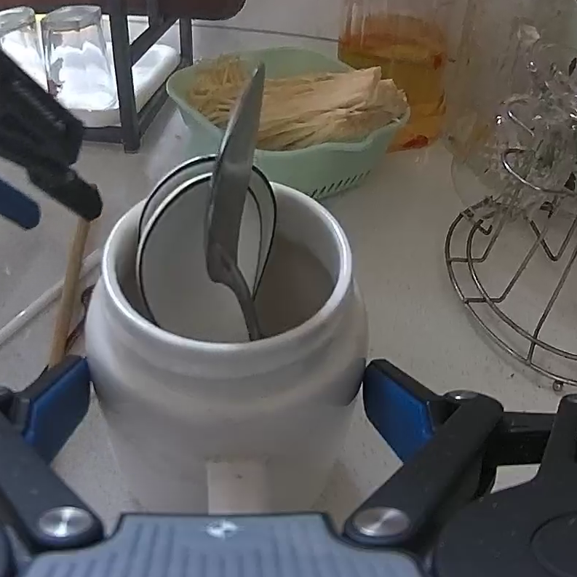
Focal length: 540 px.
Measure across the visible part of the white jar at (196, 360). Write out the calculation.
True span ≈ 6.8 cm
Endpoints: (91, 375), (367, 337)
Span in pixels = √((367 - 91)² + (375 - 337)²) = 279 px
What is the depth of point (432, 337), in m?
0.270
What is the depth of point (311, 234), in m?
0.143
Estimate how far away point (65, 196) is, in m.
0.278
